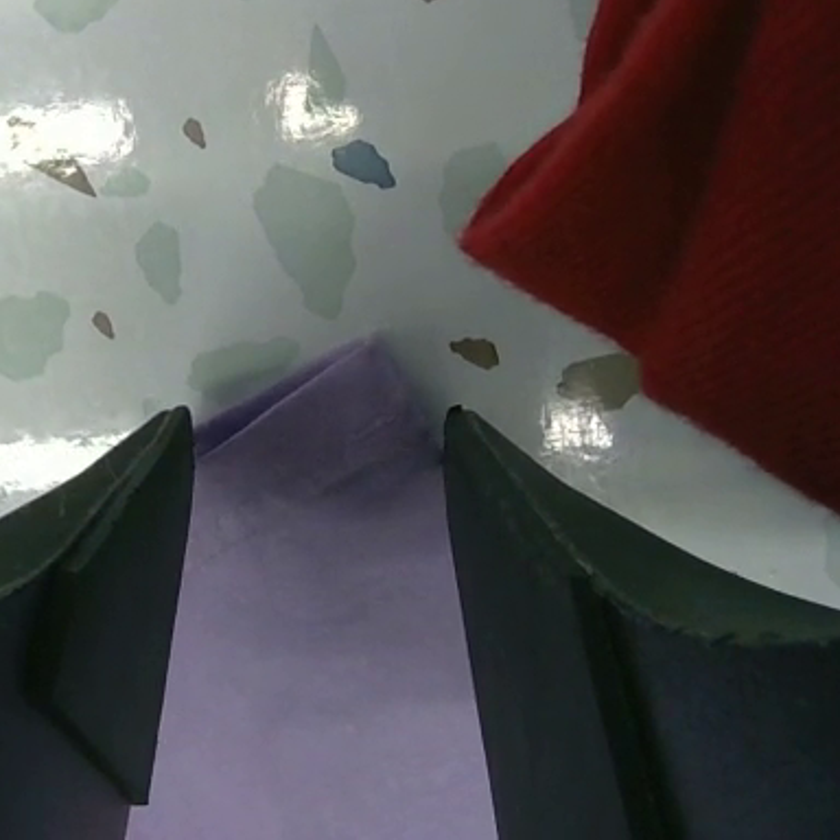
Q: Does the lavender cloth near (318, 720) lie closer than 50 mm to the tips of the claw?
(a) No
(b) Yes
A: a
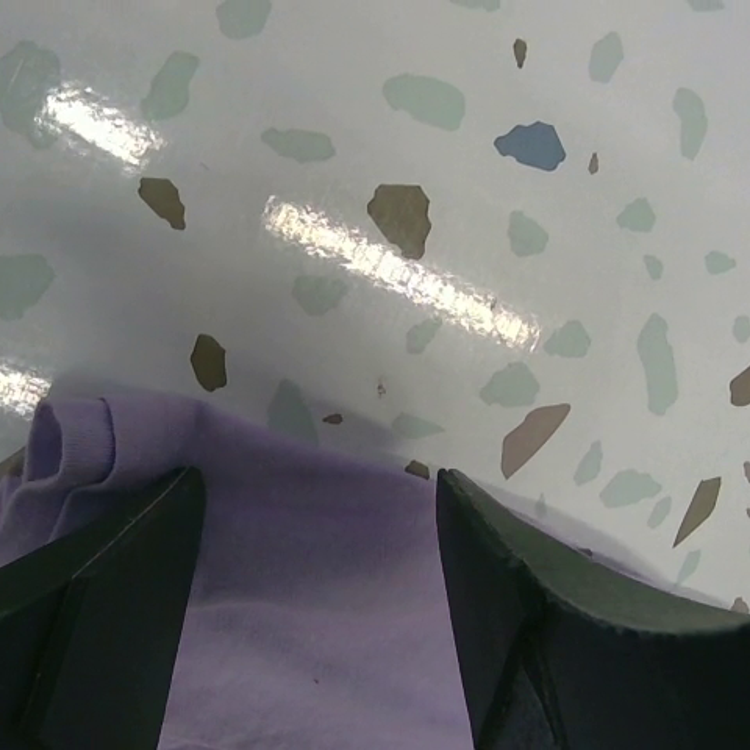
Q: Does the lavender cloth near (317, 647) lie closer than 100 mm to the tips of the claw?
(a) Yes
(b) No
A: a
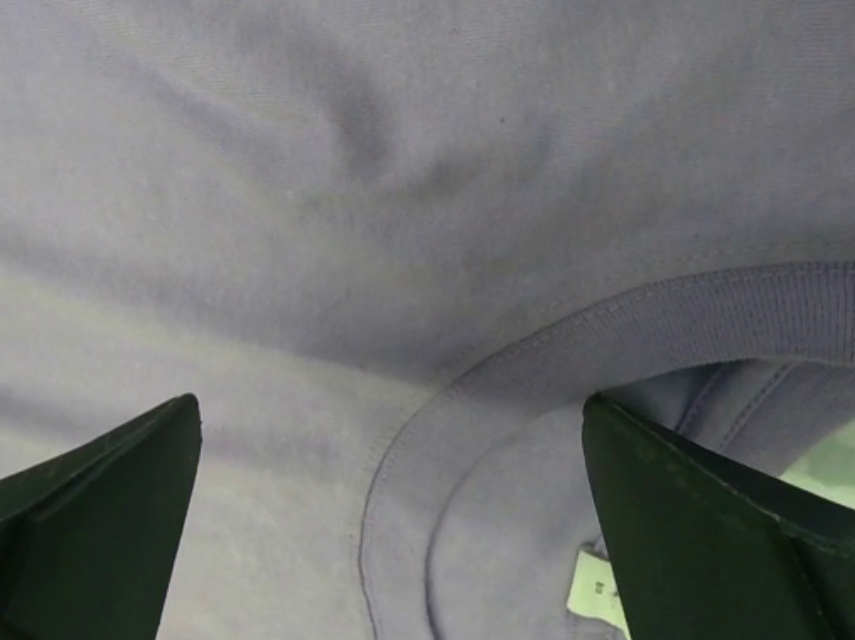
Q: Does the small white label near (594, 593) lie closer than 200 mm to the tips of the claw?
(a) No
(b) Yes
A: b
